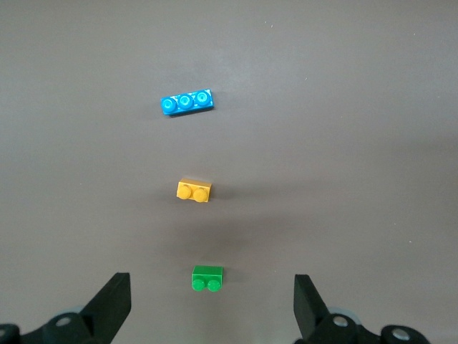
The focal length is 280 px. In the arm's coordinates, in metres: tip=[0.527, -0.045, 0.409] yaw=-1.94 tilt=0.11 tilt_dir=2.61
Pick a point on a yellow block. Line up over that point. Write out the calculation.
Yellow block: at (196, 190)
Spot straight below the gripper: (229, 164)
Gap right in the picture ≈ -0.065 m
Gap up in the picture ≈ -0.041 m
Picture right, in the arm's axes = (cos(yaw), sin(yaw)) = (cos(-1.94), sin(-1.94)) = (-0.361, -0.933)
Picture up, in the arm's axes = (-sin(yaw), cos(yaw)) = (0.933, -0.361)
Move = gap right · picture right + gap up · picture up = -0.065 · (-0.361, -0.933) + (-0.041) · (0.933, -0.361) = (-0.015, 0.075) m
New position = tip + move = (0.527, -0.045) + (-0.015, 0.075) = (0.512, 0.030) m
Distance to move = √((-0.015)² + 0.075²) = 0.076 m
Lined up to begin with (within 0.02 m)? 0.076 ≥ 0.02, so no
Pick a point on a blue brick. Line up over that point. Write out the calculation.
Blue brick: at (180, 104)
Spot straight below the gripper: (229, 164)
Gap right in the picture ≈ -0.086 m
Gap up in the picture ≈ 0.121 m
Picture right, in the arm's axes = (cos(yaw), sin(yaw)) = (cos(-1.94), sin(-1.94)) = (-0.361, -0.933)
Picture up, in the arm's axes = (-sin(yaw), cos(yaw)) = (0.933, -0.361)
Move = gap right · picture right + gap up · picture up = -0.086 · (-0.361, -0.933) + 0.121 · (0.933, -0.361) = (0.144, 0.037) m
New position = tip + move = (0.527, -0.045) + (0.144, 0.037) = (0.671, -0.008) m
Distance to move = √(0.144² + 0.037²) = 0.149 m
Lined up to begin with (within 0.02 m)? 0.149 ≥ 0.02, so no
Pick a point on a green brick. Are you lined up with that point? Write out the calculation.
Green brick: at (207, 277)
Spot straight below the gripper: (229, 164)
Gap right in the picture ≈ -0.049 m
Gap up in the picture ≈ -0.231 m
Picture right, in the arm's axes = (cos(yaw), sin(yaw)) = (cos(-1.94), sin(-1.94)) = (-0.361, -0.933)
Picture up, in the arm's axes = (-sin(yaw), cos(yaw)) = (0.933, -0.361)
Move = gap right · picture right + gap up · picture up = -0.049 · (-0.361, -0.933) + (-0.231) · (0.933, -0.361) = (-0.198, 0.129) m
New position = tip + move = (0.527, -0.045) + (-0.198, 0.129) = (0.329, 0.084) m
Distance to move = √((-0.198)² + 0.129²) = 0.236 m
Lined up (within 0.02 m)? 0.236 ≥ 0.02, so no
